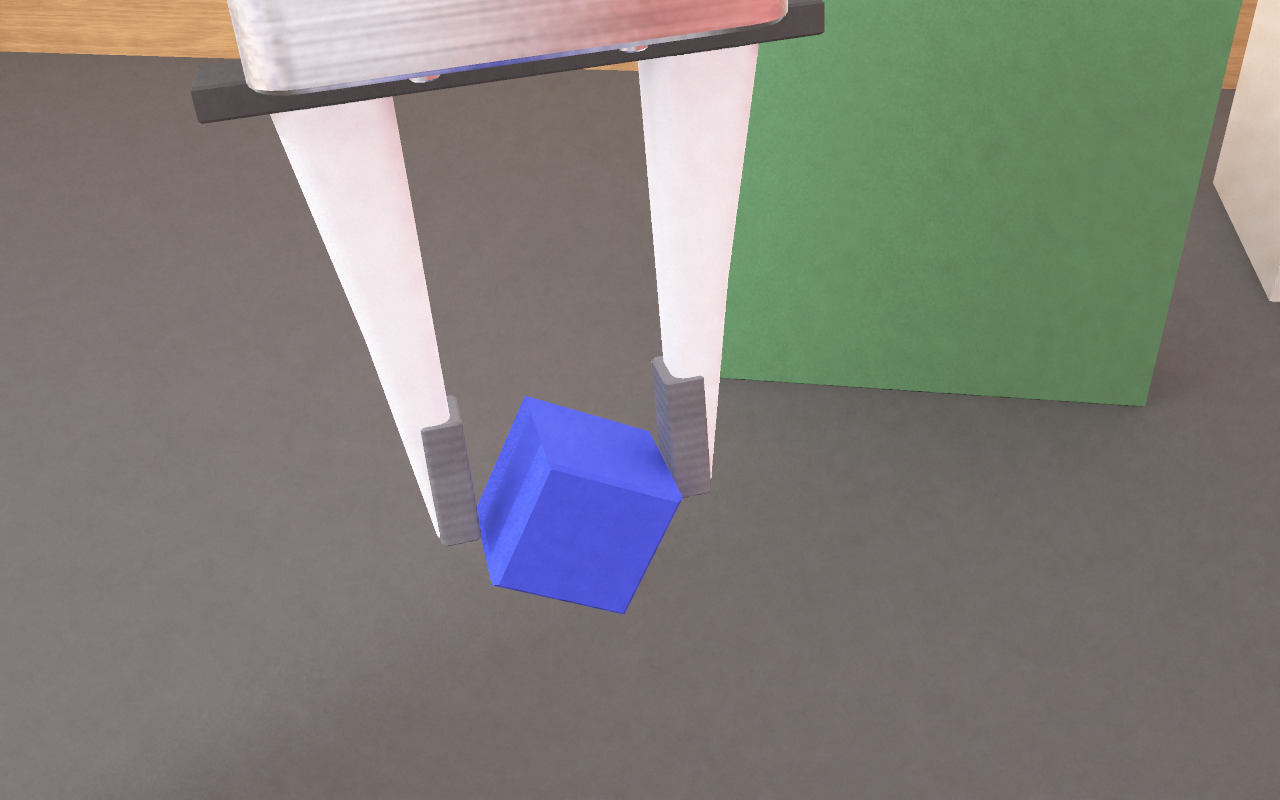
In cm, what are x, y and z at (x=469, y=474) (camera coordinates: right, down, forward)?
(-3.4, 1.5, 24.9)

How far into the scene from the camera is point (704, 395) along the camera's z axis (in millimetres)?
253

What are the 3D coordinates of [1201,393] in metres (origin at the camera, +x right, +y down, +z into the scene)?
(0.837, -0.010, 1.883)

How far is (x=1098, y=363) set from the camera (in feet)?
5.990

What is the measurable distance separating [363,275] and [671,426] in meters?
0.069

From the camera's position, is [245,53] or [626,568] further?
[626,568]

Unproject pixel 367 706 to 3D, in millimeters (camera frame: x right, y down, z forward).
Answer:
(-307, 345, 1424)

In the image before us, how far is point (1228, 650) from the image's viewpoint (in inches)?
57.35

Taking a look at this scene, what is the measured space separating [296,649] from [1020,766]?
2.726 feet

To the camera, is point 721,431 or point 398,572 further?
point 721,431

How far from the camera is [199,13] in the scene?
3182mm

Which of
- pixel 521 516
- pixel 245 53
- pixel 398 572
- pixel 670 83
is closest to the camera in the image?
pixel 245 53

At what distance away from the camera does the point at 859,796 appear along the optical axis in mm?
1304

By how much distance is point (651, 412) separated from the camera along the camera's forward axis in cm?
188.3

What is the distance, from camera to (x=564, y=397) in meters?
1.923

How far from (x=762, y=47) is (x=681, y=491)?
147.2cm

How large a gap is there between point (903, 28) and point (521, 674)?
929 mm

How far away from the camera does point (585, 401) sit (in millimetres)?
1912

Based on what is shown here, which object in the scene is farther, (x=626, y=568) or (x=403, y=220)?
(x=626, y=568)

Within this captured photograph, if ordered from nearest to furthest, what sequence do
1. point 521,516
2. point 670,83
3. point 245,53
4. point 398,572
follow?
point 245,53 < point 670,83 < point 521,516 < point 398,572

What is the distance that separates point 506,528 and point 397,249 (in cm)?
6.3

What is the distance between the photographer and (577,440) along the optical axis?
257 mm

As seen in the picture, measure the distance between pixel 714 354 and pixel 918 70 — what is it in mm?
1482
